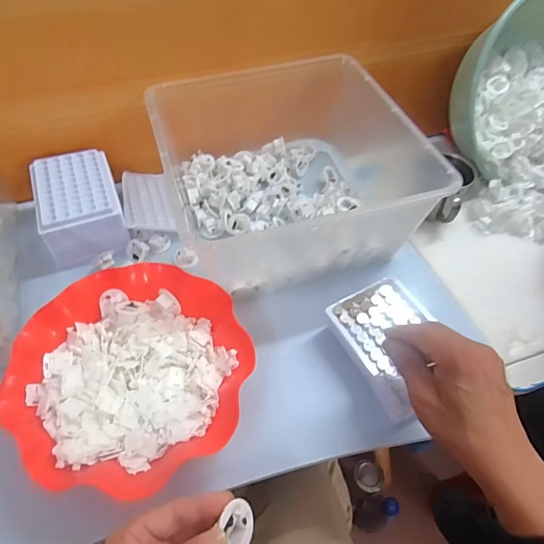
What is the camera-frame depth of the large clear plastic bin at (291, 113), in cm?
53.5
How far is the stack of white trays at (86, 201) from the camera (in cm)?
53.4
